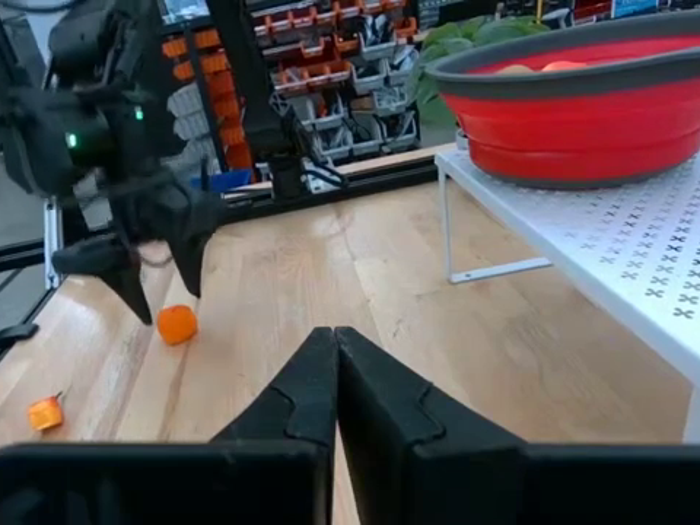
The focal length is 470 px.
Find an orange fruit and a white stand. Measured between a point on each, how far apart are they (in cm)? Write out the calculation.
Orange fruit: pixel (177, 323), depth ≈ 48.7 cm
White stand: pixel (508, 269), depth ≈ 48.6 cm
Offset across the image ≈ 34.6 cm
Depth offset = 48.7 - 48.6 = 0.1 cm
Total distance = √(offset across the image² + depth offset²) = √(34.6² + 0.1²) = 34.6 cm
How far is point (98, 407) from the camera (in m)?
0.43
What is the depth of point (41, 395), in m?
0.46
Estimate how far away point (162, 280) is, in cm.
63.2
